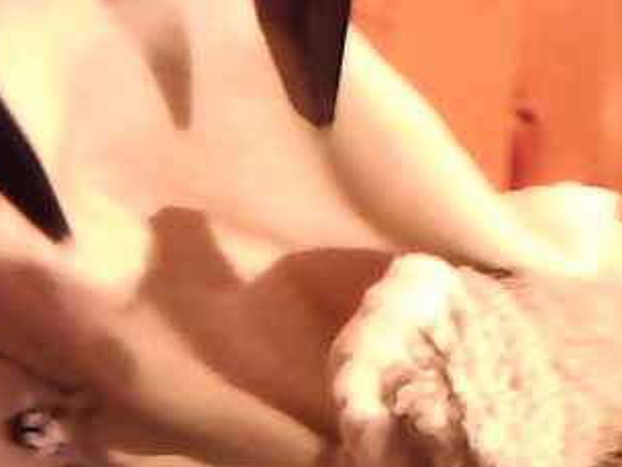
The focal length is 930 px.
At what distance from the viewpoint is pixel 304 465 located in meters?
0.243

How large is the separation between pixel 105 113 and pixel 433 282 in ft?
0.435

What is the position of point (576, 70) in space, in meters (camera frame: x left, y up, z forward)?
(-0.099, 0.062, 0.346)

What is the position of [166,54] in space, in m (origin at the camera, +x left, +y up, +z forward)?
(0.034, 0.042, 0.234)

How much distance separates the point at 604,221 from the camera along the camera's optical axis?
215 millimetres

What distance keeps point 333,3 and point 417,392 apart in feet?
0.187

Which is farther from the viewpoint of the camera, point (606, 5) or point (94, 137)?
point (606, 5)

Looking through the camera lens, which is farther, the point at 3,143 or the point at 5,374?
the point at 5,374

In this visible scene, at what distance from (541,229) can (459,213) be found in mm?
20

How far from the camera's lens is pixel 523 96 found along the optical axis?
33.1 cm

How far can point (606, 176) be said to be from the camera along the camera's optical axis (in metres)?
0.344

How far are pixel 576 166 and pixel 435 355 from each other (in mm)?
237

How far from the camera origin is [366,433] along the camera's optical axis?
12.1 cm

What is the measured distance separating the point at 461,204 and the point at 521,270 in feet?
0.065

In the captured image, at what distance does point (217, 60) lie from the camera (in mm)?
234

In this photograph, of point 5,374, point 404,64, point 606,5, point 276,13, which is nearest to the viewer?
point 276,13

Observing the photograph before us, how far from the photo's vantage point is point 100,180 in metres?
0.238

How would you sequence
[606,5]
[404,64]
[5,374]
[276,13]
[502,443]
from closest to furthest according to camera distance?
[502,443]
[276,13]
[5,374]
[404,64]
[606,5]

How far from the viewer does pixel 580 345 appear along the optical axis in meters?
0.184

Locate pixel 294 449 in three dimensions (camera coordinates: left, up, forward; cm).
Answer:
(0.5, -5.7, 24.2)

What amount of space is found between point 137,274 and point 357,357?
0.131 meters

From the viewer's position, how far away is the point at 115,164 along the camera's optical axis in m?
0.239

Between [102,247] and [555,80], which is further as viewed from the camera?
[555,80]
